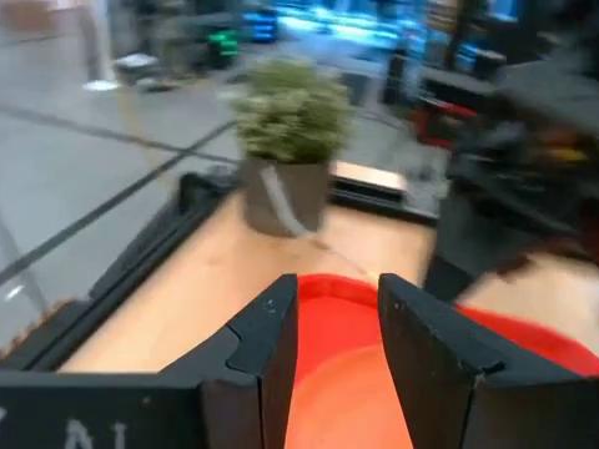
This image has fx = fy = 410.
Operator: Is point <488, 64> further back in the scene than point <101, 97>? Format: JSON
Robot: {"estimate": false}
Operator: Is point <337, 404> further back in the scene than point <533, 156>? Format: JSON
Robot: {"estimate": true}
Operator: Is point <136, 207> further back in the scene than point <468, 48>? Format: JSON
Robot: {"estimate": true}
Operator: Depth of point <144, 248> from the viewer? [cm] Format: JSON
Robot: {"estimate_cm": 51.8}
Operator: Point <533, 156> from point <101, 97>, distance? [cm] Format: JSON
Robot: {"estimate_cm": 411.7}
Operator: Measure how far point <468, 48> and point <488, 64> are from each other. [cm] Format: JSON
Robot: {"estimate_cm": 7.1}
